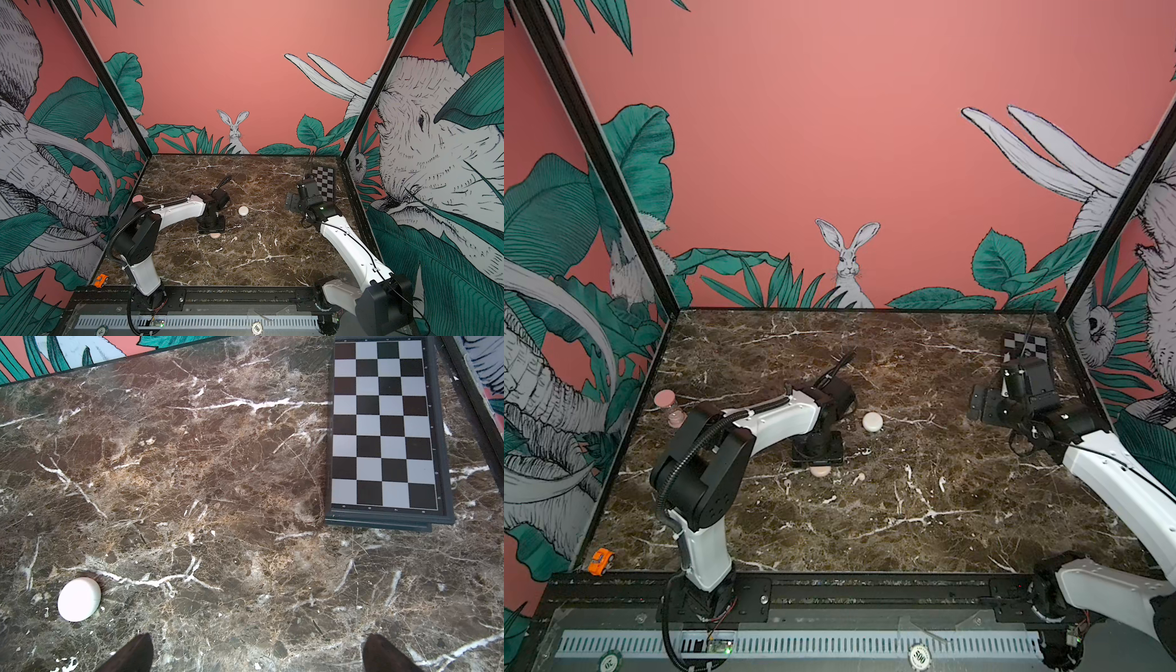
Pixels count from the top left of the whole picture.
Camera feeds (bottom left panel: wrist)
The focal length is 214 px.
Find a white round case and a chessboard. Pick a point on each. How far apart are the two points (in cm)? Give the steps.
White round case: at (79, 599), depth ~ 26.4 cm
Chessboard: at (383, 424), depth ~ 25.8 cm
Difference across the image ~ 42.2 cm
Depth difference = 26.4 - 25.8 = 0.6 cm
Straight-line distance = sqrt(difference across the image**2 + depth difference**2) = sqrt(42.2**2 + 0.6**2) = 42.2 cm
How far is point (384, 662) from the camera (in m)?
0.077
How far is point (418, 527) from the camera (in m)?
0.257
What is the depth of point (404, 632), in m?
0.235
